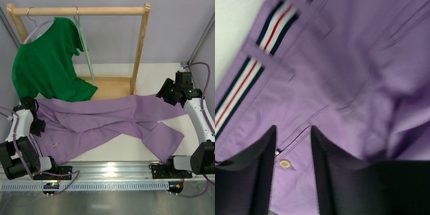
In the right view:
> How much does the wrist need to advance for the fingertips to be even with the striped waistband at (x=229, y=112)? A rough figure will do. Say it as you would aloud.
Five centimetres
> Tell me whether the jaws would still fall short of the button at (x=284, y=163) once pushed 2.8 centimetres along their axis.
No
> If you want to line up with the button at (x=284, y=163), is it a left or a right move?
Left
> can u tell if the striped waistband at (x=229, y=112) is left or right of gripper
Left
